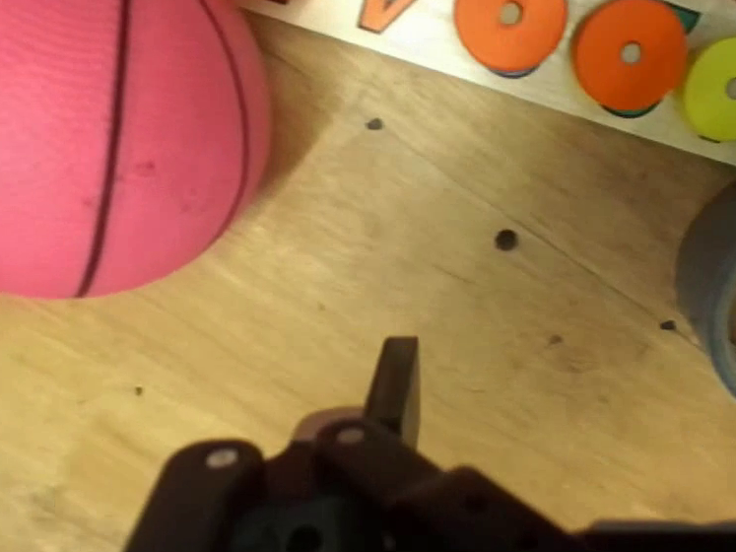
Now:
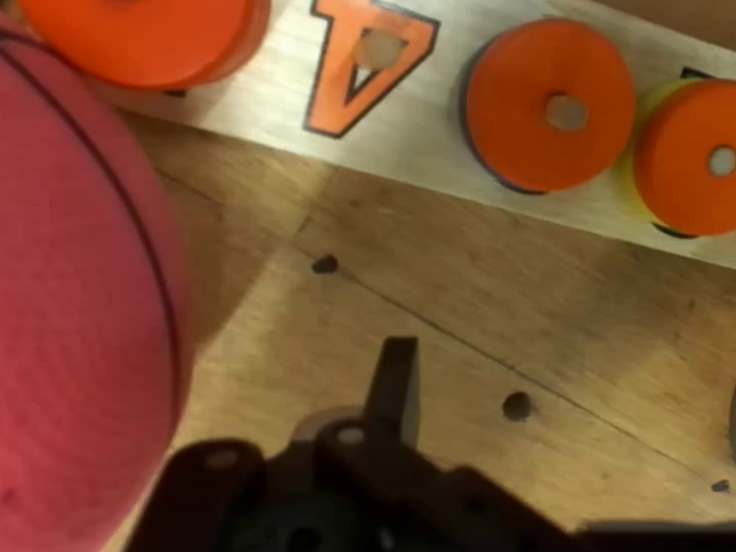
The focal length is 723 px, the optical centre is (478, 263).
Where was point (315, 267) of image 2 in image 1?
[368, 125]
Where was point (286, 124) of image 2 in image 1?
[347, 24]
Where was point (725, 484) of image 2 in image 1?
[672, 324]
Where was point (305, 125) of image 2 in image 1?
[359, 25]
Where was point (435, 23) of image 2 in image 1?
out of view
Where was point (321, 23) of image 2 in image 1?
out of view
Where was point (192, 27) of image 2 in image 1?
out of view
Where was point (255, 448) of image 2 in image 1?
on the gripper
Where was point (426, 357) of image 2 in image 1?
[442, 196]
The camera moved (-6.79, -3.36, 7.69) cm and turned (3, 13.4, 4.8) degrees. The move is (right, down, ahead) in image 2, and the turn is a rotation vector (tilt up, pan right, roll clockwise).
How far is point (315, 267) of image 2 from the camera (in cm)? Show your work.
Same point in image 1: (368, 125)
Lens distortion: small
Corrected for the turn = (368, 125) rotated by (-3, -13.4, -4.8) degrees = (176, 174)
Disparity in x = 176 − 315 = -139 px
Pixels from centre = 176 − 478 = -302 px
Depth = (focal length × move right − pixels from centre × move ahead) ÷ disparity = (723 × (-6.79) − (-302) × 7.69) ÷ (-139) = (-4909.17 − (-2322.38)) ÷ (-139) = -2586.79 ÷ (-139) = 18.6 cm
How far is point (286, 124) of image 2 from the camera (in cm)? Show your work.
Same point in image 1: (347, 24)
Lens distortion: small
Corrected for the turn = (347, 24) rotated by (-3, -13.4, -4.8) degrees = (145, 69)
Disparity in x = 145 − 286 = -141 px
Pixels from centre = 145 − 478 = -333 px
Depth = (focal length × move right − pixels from centre × move ahead) ÷ disparity = (723 × (-6.79) − (-333) × 7.69) ÷ (-141) = (-4909.17 − (-2560.77)) ÷ (-141) = -2348.4 ÷ (-141) = 16.7 cm
